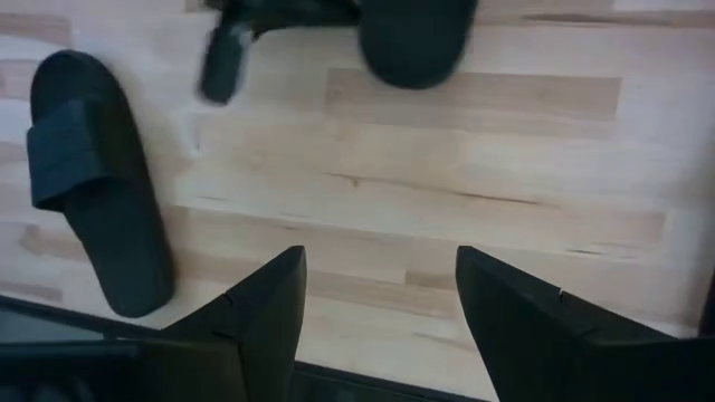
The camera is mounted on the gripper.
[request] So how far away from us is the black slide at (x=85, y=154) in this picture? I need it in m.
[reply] The black slide at (x=85, y=154) sits about 0.306 m away.
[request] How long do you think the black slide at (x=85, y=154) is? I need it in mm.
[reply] around 259 mm
